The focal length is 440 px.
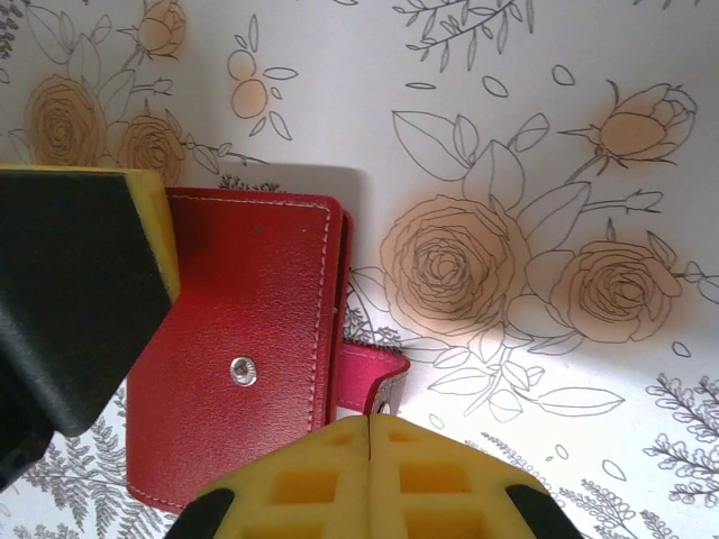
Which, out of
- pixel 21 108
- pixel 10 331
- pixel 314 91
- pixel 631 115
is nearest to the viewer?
pixel 10 331

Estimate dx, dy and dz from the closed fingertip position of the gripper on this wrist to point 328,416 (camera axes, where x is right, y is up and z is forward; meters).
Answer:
(-0.011, -0.006, 0.031)

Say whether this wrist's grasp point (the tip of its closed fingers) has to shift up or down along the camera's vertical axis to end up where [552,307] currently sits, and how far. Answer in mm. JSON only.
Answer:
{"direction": "up", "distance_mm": 26}

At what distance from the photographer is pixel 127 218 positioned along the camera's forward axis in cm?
9.7

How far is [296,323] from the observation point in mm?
119

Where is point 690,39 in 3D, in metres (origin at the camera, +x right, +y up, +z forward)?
(0.071, 0.050, 0.095)

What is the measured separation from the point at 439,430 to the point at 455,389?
15 mm

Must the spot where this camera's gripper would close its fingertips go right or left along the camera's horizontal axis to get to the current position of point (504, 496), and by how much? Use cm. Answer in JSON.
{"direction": "right", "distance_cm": 1.8}

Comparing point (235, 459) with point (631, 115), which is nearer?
point (631, 115)

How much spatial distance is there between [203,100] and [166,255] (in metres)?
0.057

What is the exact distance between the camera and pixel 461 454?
0.236 ft

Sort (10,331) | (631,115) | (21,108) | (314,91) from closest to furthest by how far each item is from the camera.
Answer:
1. (10,331)
2. (631,115)
3. (314,91)
4. (21,108)

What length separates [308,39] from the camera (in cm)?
12.3

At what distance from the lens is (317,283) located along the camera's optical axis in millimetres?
116

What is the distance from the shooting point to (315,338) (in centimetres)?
11.8

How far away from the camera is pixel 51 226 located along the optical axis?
8.2cm

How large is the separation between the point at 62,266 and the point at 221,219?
1.74 inches

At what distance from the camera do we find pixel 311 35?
0.122 meters

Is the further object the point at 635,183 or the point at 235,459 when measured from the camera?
the point at 235,459

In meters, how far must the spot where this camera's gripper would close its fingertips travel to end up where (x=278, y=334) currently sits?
0.041

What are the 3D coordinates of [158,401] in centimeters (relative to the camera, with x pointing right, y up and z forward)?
(-6.4, -4.2, 13.8)

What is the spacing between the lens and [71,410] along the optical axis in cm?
9.2

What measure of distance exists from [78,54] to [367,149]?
0.368 feet

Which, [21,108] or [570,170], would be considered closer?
[570,170]

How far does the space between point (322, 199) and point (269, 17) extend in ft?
0.190

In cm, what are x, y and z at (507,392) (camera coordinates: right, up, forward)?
(4.0, -3.4, 12.1)

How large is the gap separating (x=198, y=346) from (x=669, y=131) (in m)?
0.134
